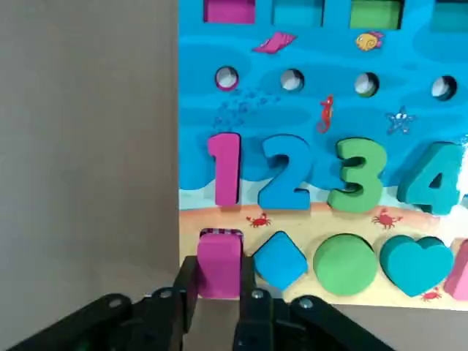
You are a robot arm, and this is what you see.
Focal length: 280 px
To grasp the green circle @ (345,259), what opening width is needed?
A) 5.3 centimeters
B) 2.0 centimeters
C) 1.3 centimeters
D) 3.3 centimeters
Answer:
D) 3.3 centimeters
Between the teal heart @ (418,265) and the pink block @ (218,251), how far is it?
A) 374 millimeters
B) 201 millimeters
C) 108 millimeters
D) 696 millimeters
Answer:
C) 108 millimeters
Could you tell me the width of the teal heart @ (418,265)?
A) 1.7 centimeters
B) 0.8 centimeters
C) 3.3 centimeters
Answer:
C) 3.3 centimeters
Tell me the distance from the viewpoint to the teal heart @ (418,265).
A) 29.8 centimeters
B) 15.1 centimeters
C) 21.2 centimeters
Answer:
B) 15.1 centimeters
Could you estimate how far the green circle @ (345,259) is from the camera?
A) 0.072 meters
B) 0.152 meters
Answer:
B) 0.152 meters
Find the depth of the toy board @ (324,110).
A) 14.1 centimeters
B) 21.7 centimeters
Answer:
A) 14.1 centimeters
